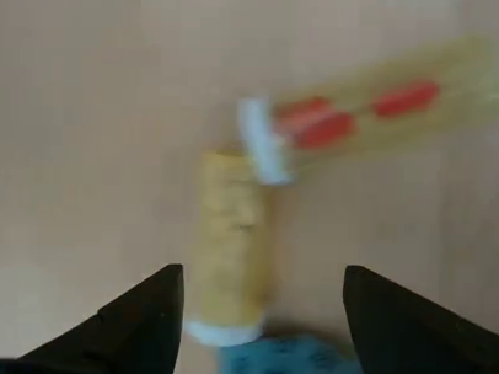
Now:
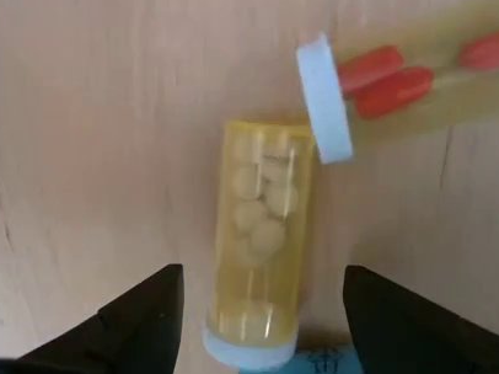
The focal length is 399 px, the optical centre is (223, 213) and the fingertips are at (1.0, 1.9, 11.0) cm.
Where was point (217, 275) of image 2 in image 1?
[197, 272]
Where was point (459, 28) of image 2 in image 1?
[368, 84]
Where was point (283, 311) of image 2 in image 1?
[246, 300]
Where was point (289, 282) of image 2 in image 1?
[251, 277]
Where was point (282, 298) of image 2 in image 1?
[245, 289]
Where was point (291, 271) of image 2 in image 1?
[253, 268]
